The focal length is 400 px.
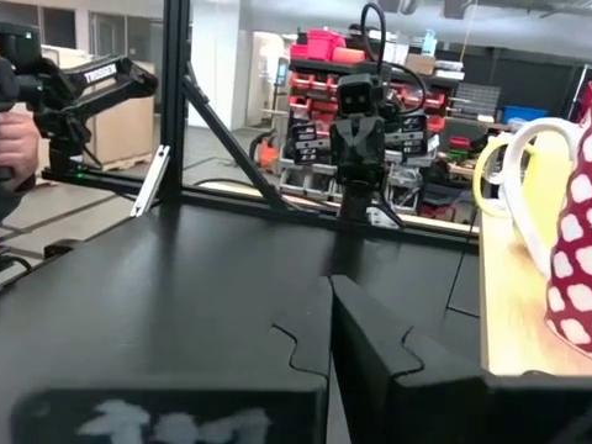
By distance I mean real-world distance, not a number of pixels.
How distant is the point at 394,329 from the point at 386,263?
1.889ft

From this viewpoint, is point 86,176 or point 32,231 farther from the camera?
point 32,231

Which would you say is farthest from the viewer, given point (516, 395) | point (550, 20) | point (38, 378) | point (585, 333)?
point (550, 20)

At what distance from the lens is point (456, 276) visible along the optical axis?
24.37 inches

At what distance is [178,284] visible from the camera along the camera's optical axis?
0.489 metres

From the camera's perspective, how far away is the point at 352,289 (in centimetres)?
9.4

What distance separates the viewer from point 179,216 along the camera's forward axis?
28.37 inches

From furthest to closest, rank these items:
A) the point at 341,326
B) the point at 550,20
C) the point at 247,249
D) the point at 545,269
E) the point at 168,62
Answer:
1. the point at 550,20
2. the point at 168,62
3. the point at 247,249
4. the point at 545,269
5. the point at 341,326

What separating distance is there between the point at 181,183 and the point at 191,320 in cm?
44.3

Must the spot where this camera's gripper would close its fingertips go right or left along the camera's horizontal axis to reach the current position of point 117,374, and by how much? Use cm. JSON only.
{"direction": "left", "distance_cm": 16.0}

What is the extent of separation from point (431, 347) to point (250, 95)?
503.6 cm

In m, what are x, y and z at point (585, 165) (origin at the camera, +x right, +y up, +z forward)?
(0.121, 0.023, 0.166)

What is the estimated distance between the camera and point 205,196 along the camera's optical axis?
80.8 cm

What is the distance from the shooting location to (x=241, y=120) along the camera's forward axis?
15.876ft

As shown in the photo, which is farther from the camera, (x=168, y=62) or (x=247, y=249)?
(x=168, y=62)

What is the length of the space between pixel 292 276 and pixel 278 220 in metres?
0.235

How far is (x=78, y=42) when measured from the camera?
4.141 meters

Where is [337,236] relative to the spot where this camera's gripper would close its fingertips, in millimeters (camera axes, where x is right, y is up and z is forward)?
(67, -7, 618)

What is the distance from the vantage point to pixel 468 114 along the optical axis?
3546mm

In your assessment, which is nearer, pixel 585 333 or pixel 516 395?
pixel 516 395

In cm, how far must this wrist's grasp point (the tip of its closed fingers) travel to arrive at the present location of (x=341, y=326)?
2.5

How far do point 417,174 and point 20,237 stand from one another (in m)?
2.618

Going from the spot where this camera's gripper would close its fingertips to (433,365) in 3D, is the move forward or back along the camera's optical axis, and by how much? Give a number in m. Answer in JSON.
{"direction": "back", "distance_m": 0.050}

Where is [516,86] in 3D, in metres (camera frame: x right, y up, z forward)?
(2.172, 1.332, 3.925)

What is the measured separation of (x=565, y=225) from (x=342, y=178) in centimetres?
55.9

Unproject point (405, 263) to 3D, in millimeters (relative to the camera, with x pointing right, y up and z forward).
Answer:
(176, -67, 641)

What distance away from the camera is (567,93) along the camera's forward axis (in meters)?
3.868
